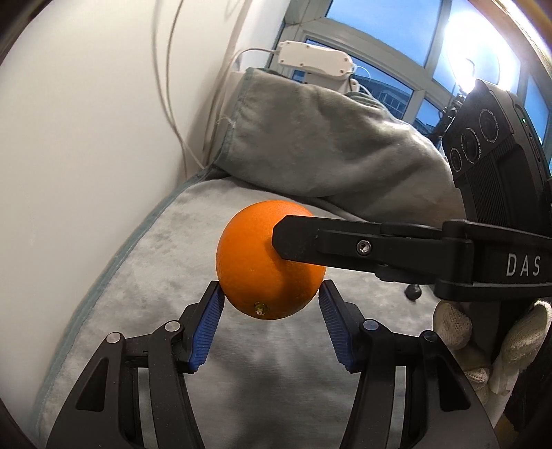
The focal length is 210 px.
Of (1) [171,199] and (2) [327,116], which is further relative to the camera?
(2) [327,116]

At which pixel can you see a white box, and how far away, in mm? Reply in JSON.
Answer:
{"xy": [314, 62], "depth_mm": 261}

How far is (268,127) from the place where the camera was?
0.989 ft

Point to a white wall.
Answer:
(86, 139)

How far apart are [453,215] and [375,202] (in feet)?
0.679

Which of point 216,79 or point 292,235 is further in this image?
point 216,79

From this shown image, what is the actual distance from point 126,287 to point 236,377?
123 mm

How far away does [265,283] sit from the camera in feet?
0.316

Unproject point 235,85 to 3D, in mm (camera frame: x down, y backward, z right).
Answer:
(-228, -276, -57)

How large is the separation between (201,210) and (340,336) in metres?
0.239

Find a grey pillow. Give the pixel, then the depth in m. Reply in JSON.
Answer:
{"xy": [327, 145], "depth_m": 0.312}

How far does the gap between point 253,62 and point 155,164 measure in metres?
0.319

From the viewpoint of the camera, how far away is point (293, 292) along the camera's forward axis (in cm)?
9.9

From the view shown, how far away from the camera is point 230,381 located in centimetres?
12.7

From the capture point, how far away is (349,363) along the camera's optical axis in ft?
0.211

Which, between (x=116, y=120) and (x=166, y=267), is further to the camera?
(x=166, y=267)

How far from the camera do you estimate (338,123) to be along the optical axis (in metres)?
0.289

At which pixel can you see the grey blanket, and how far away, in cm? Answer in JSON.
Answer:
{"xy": [154, 276], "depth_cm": 17.7}

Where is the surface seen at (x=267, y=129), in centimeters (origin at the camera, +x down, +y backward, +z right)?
(-15.4, -30.2, -0.6)

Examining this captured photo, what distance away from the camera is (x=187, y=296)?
0.573 feet

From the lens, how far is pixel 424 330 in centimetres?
22.0
